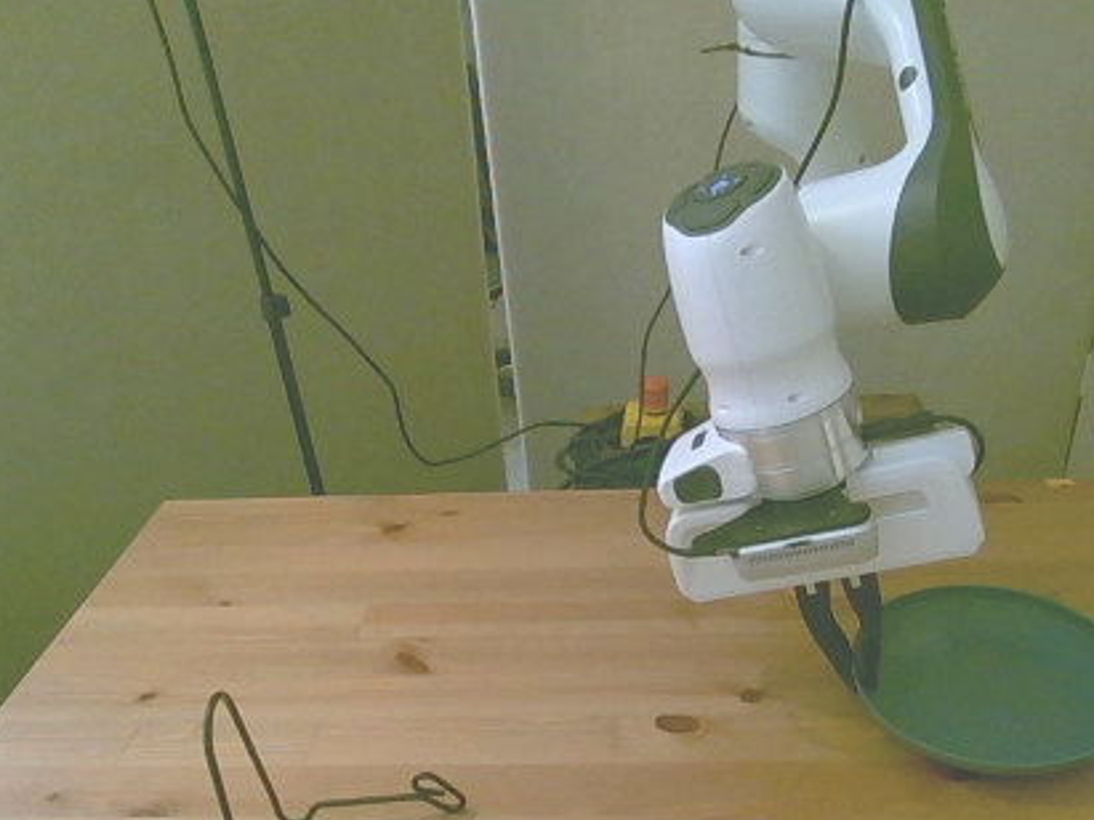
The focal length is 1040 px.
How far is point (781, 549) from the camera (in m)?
0.664
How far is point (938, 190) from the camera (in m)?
0.576
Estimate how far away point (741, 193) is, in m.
0.552
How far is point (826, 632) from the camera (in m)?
0.700
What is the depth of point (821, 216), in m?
0.613
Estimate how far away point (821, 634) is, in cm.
70.2
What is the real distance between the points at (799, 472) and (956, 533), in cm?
10.9
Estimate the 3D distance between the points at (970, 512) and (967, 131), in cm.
22.0
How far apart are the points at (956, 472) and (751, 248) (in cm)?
18.2
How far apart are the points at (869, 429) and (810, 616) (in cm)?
13.7
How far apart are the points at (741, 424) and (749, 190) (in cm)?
12.7
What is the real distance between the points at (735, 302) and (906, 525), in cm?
18.0
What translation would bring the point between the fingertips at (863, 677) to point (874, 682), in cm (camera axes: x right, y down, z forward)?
0.4, 0.2, -1.3
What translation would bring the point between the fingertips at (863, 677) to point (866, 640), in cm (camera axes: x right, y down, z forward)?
-0.5, -2.8, -3.1
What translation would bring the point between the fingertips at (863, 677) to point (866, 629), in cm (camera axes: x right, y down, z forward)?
-0.6, -3.6, -3.5
